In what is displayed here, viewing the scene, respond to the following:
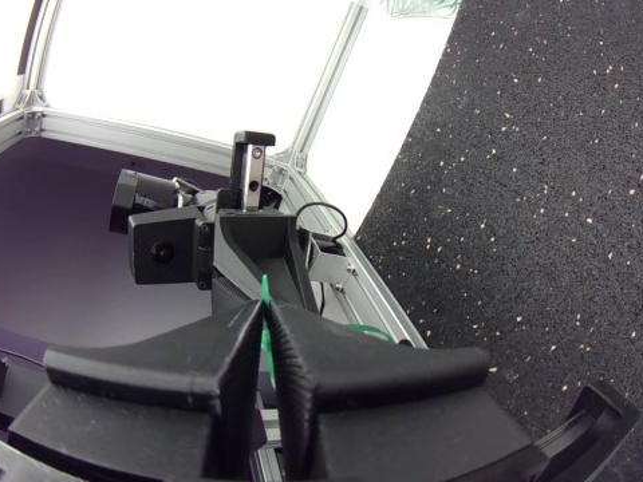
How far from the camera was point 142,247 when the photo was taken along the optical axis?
0.171 metres

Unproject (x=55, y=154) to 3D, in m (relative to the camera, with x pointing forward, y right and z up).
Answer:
(1.932, -2.423, 0.793)

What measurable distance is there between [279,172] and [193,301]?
1221 mm

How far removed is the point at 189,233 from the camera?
7.23 inches

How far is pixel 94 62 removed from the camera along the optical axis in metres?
0.484

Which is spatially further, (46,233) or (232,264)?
(46,233)

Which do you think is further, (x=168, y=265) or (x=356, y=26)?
(x=356, y=26)

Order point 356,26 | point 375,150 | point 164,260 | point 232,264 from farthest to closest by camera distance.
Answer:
point 356,26 → point 375,150 → point 164,260 → point 232,264

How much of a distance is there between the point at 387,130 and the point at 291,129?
352 millimetres

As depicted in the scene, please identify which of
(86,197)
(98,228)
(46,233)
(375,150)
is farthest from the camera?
(86,197)

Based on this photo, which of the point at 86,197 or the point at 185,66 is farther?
the point at 86,197

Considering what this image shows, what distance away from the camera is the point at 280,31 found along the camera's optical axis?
0.622m

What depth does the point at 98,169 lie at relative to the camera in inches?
87.07

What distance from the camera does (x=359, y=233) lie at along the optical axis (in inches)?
20.81

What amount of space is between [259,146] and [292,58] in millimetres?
648

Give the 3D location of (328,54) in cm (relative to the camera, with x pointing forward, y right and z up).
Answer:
(69.5, 3.7, 48.7)

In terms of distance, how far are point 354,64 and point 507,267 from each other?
0.584m

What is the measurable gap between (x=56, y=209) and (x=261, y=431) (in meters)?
2.247

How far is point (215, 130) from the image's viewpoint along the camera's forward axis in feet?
2.337

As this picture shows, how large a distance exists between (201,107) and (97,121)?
0.886 ft

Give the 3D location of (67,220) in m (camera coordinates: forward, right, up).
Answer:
(1.530, -1.696, 0.122)

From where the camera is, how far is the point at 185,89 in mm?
622

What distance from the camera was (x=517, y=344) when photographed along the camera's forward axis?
258mm
